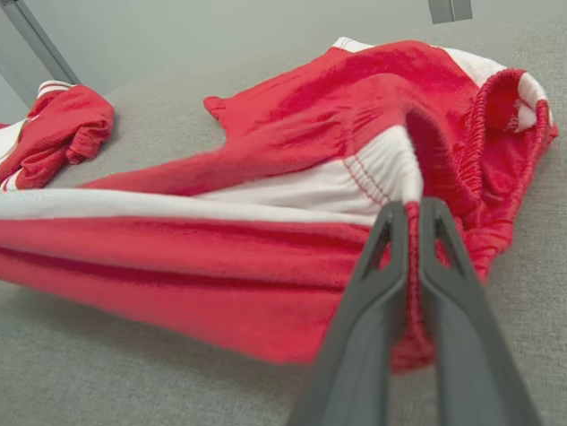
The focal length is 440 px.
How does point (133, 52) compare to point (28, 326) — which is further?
point (133, 52)

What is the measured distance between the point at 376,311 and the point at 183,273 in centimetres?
11.3

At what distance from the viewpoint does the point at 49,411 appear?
25.7 cm

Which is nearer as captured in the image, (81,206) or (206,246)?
(206,246)

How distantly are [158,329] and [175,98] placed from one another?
0.30m

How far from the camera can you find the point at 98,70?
3.979ft

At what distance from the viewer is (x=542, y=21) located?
0.33 m

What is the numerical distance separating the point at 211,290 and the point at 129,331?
115mm

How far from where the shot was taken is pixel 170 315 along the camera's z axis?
0.18 m

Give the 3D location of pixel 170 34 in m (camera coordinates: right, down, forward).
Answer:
(-0.240, -0.389, 1.017)

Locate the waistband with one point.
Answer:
(484, 126)

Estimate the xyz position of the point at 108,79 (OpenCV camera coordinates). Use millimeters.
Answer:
(-426, -337, 1214)

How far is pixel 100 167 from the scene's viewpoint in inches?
16.69

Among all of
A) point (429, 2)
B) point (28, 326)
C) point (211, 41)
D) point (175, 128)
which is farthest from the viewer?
point (211, 41)

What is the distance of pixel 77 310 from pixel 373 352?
267 mm

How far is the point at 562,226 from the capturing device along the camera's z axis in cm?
17.6

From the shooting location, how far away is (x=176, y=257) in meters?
0.17

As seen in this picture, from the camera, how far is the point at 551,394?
14.1cm
